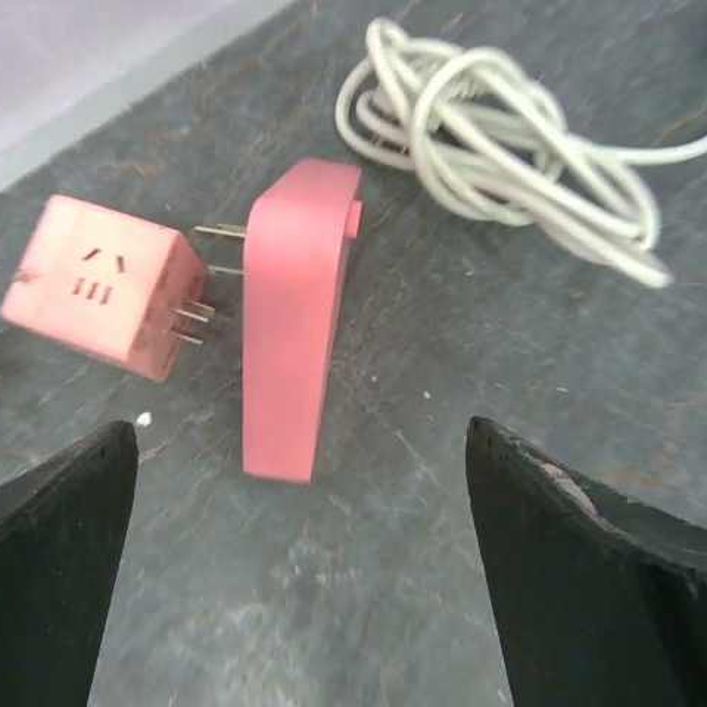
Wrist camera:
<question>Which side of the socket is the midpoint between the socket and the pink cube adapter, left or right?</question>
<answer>Left.</answer>
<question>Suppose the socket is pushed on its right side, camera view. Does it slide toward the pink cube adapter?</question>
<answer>Yes.</answer>
